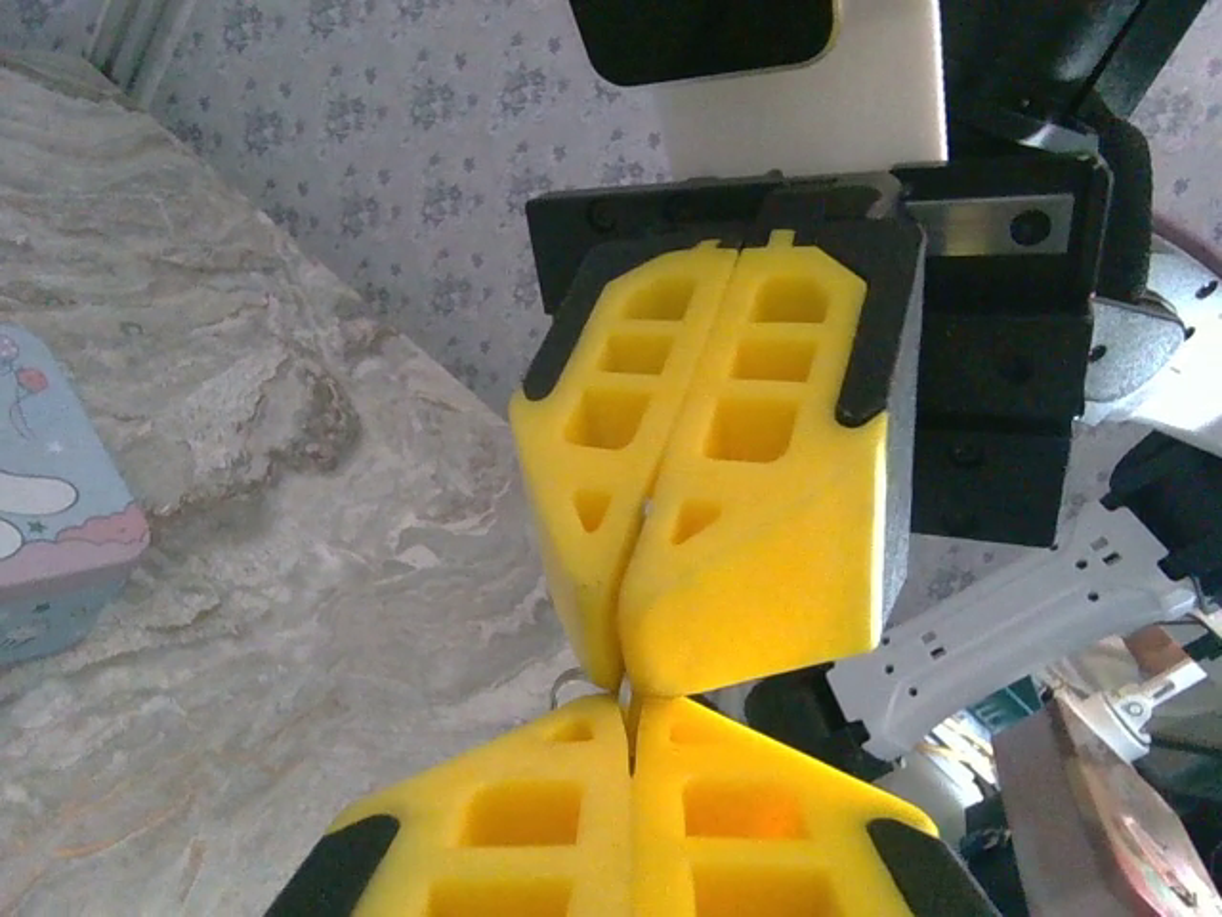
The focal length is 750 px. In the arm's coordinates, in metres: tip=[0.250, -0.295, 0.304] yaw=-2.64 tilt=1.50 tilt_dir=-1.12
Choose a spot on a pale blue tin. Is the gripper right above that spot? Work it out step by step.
Pale blue tin: at (54, 507)
Spot straight below the gripper: (630, 741)
Gap right in the image ≈ -0.123 m
Gap up in the image ≈ 0.175 m
Image right, in the arm's axes = (cos(yaw), sin(yaw)) = (cos(-2.64), sin(-2.64)) = (-0.877, -0.481)
Image up, in the arm's axes = (-sin(yaw), cos(yaw)) = (0.481, -0.877)
Move = gap right × image right + gap up × image up = -0.123 × (-0.877, -0.481) + 0.175 × (0.481, -0.877) = (0.192, -0.094) m
Target = tip + move = (0.250, -0.295) + (0.192, -0.094) = (0.442, -0.389) m
Distance to move = √(0.192² + (-0.094)²) = 0.214 m
Lined up (within 0.02 m)? 0.214 ≥ 0.02, so no
